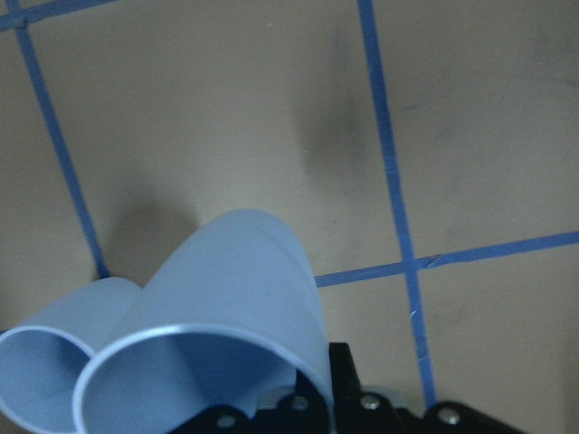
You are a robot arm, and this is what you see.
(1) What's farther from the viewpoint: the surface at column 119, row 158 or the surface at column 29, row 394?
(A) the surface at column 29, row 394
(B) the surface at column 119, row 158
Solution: (B)
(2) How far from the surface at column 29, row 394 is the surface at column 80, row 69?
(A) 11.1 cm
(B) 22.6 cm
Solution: (B)
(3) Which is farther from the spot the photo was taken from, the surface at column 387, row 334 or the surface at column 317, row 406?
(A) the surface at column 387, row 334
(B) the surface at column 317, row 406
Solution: (A)
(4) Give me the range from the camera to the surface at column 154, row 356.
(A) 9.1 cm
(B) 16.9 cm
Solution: (B)
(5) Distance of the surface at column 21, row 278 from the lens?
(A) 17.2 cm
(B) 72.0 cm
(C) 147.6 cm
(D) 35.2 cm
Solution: (D)
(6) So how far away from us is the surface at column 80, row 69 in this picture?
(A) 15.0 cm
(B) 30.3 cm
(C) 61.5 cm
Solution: (B)
